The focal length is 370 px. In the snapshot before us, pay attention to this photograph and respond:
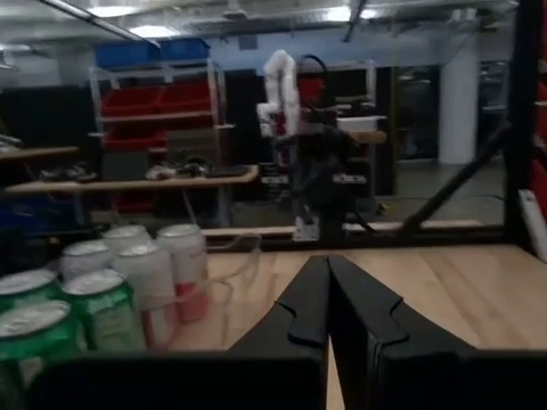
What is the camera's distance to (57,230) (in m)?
2.54

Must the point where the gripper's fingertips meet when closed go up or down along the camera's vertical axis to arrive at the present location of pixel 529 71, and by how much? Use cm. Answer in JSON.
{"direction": "up", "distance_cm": 26.0}

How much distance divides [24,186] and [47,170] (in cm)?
48.4

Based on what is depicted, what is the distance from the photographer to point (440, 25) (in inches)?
183.79

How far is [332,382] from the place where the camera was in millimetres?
372

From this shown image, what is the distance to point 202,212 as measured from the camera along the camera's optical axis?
327.6 cm

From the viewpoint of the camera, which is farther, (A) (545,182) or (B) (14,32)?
(B) (14,32)

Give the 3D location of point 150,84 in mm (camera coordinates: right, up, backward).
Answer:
(-1255, 1235, -3846)

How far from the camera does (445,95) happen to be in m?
4.74

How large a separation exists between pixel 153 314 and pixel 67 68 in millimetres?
5003

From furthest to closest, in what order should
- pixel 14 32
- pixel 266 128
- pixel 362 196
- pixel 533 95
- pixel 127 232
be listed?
pixel 14 32 > pixel 266 128 > pixel 533 95 > pixel 362 196 > pixel 127 232

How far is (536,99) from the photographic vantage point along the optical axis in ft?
2.12

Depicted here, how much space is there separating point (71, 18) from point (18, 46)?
72.0cm

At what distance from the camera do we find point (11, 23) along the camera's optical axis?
4.43 meters

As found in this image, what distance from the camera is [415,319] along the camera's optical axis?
0.215 feet

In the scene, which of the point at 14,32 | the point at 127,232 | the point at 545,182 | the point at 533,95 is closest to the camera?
the point at 127,232

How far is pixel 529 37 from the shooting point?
0.63m

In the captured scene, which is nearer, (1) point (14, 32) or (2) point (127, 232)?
(2) point (127, 232)

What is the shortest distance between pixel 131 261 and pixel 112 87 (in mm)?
3992

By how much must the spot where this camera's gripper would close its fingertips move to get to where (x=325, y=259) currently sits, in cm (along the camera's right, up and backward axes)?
(0.0, 0.5, 0.7)

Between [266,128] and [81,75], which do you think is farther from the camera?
[81,75]

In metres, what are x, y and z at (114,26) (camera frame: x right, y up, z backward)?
(-1.912, 2.149, -4.517)

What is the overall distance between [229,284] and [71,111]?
428.7cm

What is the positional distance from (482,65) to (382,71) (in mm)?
1405

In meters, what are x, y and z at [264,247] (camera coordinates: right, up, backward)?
(-0.017, -0.091, -0.791)

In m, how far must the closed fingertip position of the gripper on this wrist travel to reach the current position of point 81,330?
0.28

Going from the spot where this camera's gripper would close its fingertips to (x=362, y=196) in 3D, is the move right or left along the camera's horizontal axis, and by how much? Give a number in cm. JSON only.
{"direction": "right", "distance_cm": 12.6}
